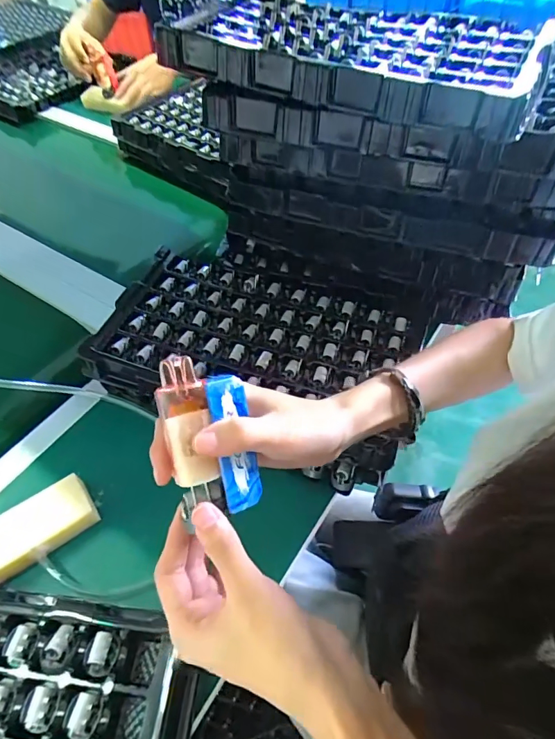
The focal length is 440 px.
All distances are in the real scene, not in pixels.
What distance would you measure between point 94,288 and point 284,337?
31.7 centimetres

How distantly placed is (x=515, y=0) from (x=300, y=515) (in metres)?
2.11

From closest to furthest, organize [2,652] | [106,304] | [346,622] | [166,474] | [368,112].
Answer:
[166,474], [2,652], [368,112], [346,622], [106,304]

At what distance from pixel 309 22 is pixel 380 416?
43.1cm

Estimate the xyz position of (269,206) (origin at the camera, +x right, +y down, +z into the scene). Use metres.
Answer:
(-0.009, -0.183, 0.495)

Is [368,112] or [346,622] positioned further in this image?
[346,622]

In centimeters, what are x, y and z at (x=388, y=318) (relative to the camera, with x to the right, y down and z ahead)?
(13.3, -6.1, 52.3)

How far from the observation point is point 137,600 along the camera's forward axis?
398 millimetres

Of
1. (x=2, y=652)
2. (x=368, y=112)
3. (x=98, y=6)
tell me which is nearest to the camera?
(x=2, y=652)

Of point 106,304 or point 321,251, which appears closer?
point 321,251

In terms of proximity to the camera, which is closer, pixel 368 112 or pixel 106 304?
pixel 368 112

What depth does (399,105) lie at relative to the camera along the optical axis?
35.7 centimetres

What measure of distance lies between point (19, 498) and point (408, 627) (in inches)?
16.66

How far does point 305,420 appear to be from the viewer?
27.6 cm

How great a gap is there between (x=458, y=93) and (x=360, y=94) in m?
0.08

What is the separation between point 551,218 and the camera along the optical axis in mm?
418

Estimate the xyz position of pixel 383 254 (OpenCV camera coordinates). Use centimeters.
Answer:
(11.9, -13.0, 49.3)

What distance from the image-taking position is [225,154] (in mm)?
456

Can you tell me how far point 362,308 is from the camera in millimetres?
533

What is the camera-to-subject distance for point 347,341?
0.50 meters

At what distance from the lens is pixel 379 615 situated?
0.47 m

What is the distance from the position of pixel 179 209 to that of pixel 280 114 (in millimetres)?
532

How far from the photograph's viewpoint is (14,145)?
106.2 cm
